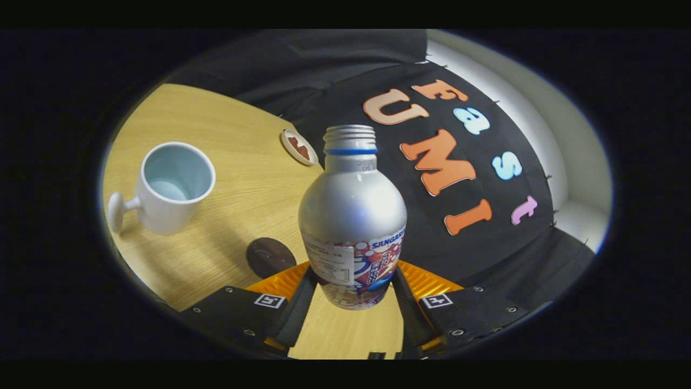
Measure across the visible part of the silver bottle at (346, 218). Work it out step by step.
Actual size ≈ 6.5 cm
Opposite edges: (300, 231), (404, 202)
Size in pixels = √((404 − 300)² + (231 − 202)²) = 108 px
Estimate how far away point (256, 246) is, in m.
0.245
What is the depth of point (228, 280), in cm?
15.6
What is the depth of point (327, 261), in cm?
9.9
